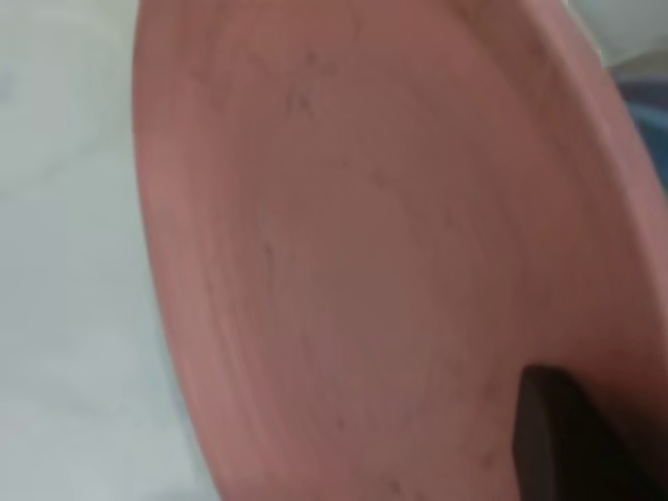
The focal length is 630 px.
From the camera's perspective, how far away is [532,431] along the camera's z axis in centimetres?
10.2

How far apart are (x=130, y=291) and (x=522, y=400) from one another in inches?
10.45

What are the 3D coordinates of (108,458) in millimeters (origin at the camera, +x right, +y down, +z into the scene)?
(-106, 98, 309)

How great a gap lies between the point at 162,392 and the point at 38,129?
0.16 m

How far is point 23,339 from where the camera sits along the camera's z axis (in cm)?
31.6

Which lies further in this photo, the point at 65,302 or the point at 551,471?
the point at 65,302

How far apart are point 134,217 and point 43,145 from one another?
0.06m

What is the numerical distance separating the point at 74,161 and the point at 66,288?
0.243 ft

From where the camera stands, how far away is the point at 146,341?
332mm

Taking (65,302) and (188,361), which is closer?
(188,361)

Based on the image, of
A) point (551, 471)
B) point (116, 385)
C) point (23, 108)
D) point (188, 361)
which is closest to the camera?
point (551, 471)

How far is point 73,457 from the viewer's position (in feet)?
1.00

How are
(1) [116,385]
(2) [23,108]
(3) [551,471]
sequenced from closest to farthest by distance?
(3) [551,471]
(1) [116,385]
(2) [23,108]

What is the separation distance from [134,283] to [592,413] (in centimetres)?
27.8

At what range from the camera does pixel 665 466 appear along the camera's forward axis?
0.342 feet

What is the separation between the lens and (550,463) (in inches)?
3.57

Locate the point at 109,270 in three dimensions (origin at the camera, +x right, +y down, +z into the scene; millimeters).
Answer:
(-116, 8, 339)

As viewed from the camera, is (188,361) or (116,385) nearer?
(188,361)

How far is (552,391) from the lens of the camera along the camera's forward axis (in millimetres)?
111

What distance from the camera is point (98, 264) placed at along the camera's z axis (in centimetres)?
33.9

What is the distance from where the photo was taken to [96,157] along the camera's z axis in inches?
14.13

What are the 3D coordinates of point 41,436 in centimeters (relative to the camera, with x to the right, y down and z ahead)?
(-13.6, 8.6, 30.4)
